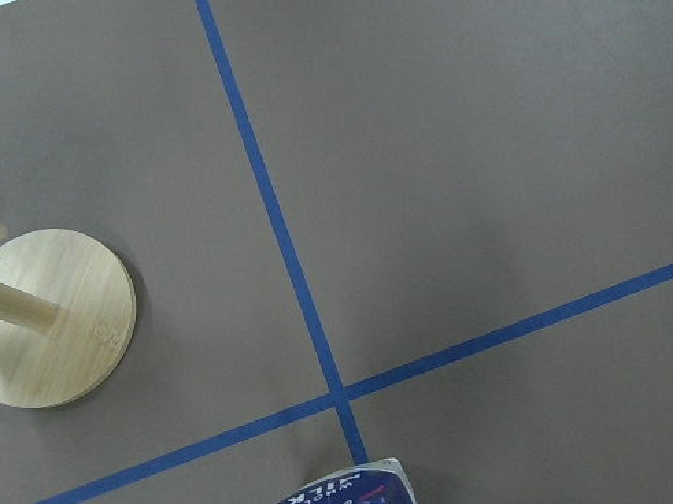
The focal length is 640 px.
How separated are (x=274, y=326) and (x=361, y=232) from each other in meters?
0.092

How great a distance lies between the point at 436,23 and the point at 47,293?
355 mm

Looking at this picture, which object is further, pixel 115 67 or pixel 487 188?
pixel 115 67

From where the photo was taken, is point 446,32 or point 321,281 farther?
point 446,32

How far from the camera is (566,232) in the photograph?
1.478ft

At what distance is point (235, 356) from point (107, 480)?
116 mm

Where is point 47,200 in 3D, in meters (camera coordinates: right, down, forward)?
(-0.217, -0.039, 0.492)

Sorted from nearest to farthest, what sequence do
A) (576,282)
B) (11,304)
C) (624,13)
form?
(11,304)
(576,282)
(624,13)

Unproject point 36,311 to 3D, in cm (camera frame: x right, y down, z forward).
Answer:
(-19.7, 3.9, 42.9)

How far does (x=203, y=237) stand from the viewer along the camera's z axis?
1.553 ft

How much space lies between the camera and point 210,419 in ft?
1.436

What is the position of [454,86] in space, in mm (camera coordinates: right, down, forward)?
(91, -127, 488)

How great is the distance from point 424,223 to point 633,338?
0.541 feet

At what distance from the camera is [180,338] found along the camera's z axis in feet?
1.492

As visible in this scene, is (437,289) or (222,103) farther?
(222,103)

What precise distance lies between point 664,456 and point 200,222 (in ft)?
1.175

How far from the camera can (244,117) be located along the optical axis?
0.497 m

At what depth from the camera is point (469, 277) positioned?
44.8cm

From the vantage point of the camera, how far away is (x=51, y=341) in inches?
17.66

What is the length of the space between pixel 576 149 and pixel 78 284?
1.221ft

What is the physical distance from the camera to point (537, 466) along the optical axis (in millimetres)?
411

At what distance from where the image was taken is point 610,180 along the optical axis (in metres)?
0.457

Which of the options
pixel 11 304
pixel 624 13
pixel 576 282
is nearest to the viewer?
pixel 11 304
